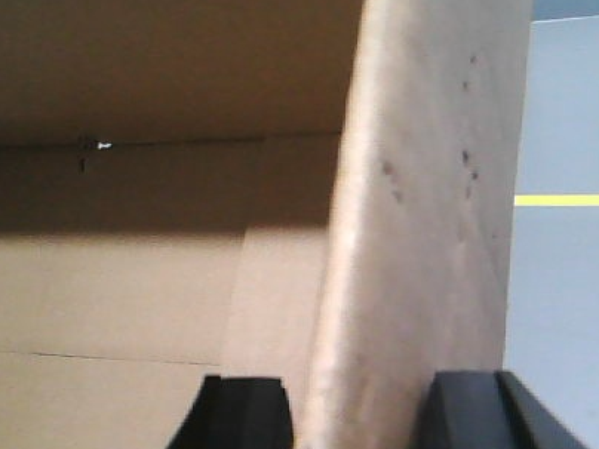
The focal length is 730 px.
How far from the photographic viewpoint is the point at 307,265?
34.3 cm

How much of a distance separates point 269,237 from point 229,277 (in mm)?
27

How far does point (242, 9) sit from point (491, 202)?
0.439ft

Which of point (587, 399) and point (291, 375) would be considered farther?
point (587, 399)

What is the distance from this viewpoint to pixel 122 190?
40.9 cm

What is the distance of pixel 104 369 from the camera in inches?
14.32

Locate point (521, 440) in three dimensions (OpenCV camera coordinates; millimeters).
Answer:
(28, 28, 92)

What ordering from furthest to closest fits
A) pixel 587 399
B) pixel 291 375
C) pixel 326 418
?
pixel 587 399
pixel 291 375
pixel 326 418

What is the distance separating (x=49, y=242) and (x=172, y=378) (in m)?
0.12

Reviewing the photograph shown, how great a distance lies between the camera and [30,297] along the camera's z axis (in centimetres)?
39.8

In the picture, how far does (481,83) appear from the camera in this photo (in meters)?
0.17

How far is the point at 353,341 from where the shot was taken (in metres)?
0.09

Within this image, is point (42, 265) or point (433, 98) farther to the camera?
point (42, 265)

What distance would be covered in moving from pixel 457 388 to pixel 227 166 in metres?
0.30

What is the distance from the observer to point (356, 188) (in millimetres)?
102

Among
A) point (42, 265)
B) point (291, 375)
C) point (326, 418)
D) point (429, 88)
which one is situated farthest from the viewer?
point (42, 265)

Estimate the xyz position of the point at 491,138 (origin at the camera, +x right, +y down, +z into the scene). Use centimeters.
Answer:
(4.8, -2.2, 18.1)

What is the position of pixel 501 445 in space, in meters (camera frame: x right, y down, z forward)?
(0.026, 0.028, 0.093)

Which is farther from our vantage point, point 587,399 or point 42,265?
point 587,399

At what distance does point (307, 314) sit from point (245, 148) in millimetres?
104

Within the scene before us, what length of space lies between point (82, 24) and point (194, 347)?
5.94 inches

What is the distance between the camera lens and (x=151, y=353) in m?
0.36

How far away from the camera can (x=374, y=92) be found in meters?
0.11
